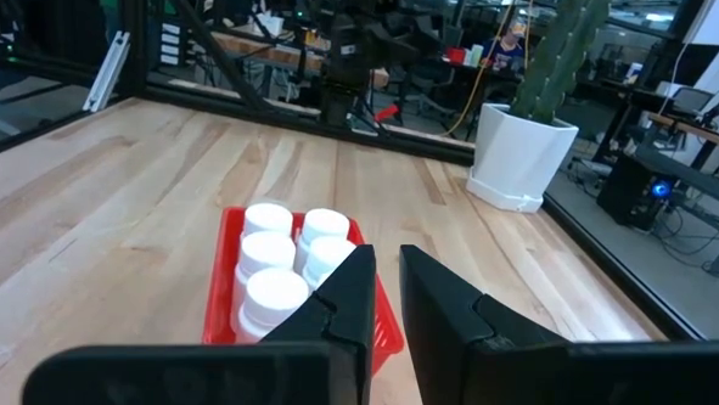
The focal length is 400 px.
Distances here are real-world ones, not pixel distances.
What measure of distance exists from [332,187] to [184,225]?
0.22 metres

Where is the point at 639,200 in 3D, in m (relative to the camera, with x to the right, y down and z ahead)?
(2.046, -0.017, 2.867)

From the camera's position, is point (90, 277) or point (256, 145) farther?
point (256, 145)

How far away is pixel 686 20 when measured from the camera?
342.2cm

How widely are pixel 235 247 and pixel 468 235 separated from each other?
0.32 meters

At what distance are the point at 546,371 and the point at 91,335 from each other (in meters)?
0.30

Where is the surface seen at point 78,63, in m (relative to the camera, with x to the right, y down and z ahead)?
(-0.533, -0.263, 0.735)

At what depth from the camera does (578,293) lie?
1.462 feet

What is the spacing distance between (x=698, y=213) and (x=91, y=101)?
3863 mm

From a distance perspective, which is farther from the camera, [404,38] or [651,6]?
[651,6]

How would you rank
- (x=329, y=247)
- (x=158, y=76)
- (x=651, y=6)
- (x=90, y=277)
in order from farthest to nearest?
1. (x=651, y=6)
2. (x=158, y=76)
3. (x=90, y=277)
4. (x=329, y=247)

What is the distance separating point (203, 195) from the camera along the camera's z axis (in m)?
0.46

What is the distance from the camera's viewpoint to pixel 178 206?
0.42 meters

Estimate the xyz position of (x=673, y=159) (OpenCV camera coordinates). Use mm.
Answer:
(2229, -301, 2780)

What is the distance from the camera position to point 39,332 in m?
0.25

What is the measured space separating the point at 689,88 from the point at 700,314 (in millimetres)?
1955

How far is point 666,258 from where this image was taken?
2.63m

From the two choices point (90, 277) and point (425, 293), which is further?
point (90, 277)

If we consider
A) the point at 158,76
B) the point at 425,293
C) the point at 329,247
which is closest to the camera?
the point at 425,293

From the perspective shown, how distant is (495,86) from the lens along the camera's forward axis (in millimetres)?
3570

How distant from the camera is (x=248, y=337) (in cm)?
22.3

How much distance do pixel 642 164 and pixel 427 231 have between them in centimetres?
311.0

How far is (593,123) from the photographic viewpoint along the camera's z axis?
3658 millimetres
